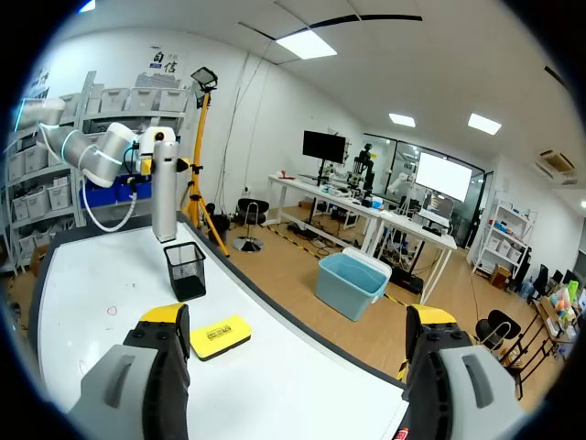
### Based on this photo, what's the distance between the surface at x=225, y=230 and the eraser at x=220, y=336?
187.1 centimetres

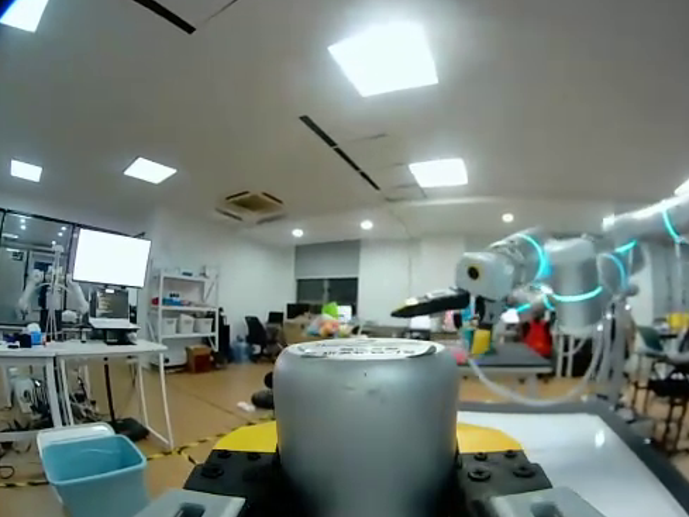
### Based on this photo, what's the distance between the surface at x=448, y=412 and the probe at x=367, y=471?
2.6 centimetres

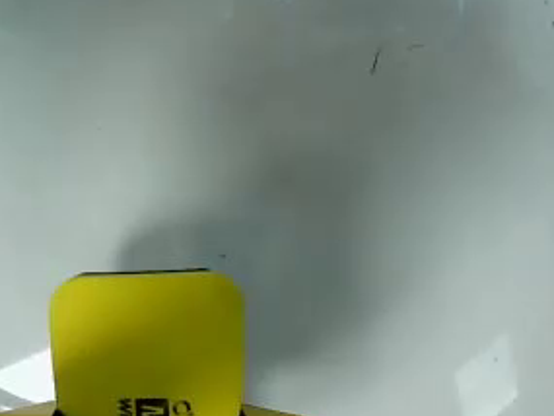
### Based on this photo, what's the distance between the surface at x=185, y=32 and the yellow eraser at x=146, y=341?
13.7 centimetres

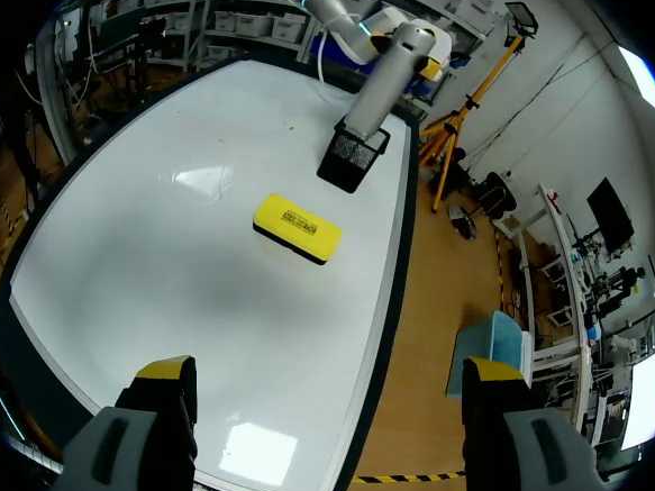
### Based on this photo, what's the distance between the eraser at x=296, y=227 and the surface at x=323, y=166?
13.8 centimetres

